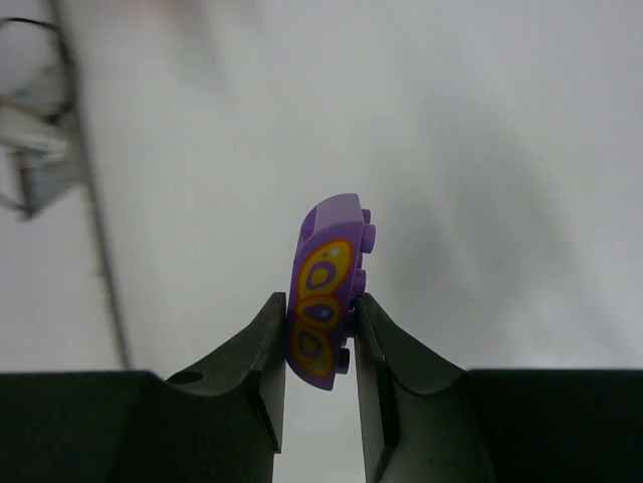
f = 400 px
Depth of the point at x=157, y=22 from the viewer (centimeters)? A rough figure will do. Around 48 centimeters
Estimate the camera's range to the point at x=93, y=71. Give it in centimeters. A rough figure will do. Around 52 centimeters
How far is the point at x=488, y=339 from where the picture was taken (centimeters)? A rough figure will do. Around 31 centimeters
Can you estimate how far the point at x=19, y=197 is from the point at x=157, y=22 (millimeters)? Around 309 millimeters
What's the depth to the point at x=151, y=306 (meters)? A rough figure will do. Around 0.44 meters
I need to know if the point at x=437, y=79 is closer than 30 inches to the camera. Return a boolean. True
